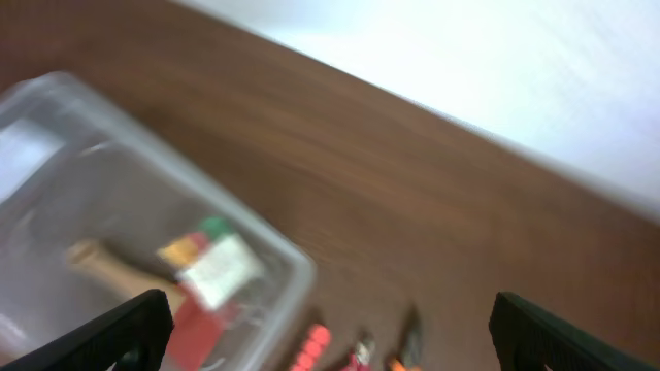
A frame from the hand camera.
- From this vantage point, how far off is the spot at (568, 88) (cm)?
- Approx. 33.3 centimetres.
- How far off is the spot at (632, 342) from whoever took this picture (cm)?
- Approx. 42.8 centimetres.
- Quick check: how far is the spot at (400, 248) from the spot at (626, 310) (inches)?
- Approx. 12.4 inches.
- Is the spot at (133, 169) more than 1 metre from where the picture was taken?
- No.
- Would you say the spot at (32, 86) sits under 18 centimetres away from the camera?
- No.
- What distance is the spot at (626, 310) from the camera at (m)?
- Approx. 0.437 metres.
